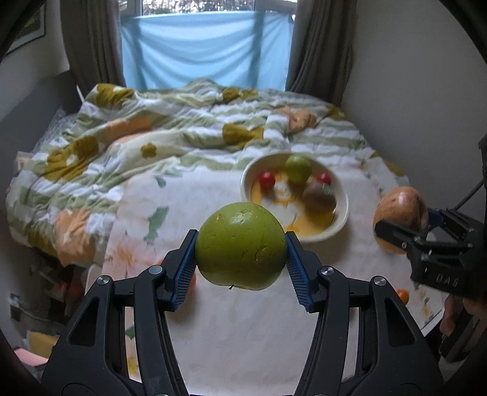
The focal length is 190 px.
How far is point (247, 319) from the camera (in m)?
0.201
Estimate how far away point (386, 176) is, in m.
0.396
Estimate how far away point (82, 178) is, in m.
0.568
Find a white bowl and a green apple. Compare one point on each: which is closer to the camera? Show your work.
White bowl: at (342, 219), depth ≈ 27.5 cm
Green apple: at (240, 245), depth ≈ 8.4 cm
Comparison: 8.4 < 27.5
Answer: green apple
